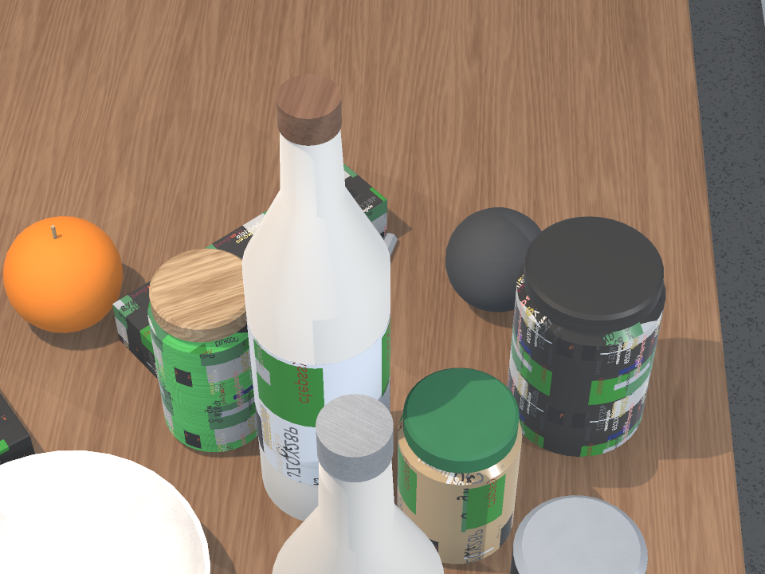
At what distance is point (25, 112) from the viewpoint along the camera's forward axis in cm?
118.9

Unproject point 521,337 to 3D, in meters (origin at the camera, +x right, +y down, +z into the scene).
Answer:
(0.079, 0.029, 0.941)

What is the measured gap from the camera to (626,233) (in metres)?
0.934

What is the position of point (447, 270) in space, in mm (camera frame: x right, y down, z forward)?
(41, -10, 1047)

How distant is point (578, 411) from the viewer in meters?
0.952

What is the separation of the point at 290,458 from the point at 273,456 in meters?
0.015

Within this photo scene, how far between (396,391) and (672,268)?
0.684 ft

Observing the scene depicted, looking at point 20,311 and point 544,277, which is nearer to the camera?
point 544,277

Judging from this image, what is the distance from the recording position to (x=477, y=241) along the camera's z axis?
1023 millimetres

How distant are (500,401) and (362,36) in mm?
441

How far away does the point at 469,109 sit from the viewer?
1.191 m

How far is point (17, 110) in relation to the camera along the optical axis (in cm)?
119.0

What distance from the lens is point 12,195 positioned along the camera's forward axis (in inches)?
44.68

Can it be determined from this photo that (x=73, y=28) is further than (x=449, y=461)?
Yes

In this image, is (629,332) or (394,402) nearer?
(629,332)

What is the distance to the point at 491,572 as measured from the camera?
3.087ft

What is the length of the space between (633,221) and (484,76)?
17.4cm
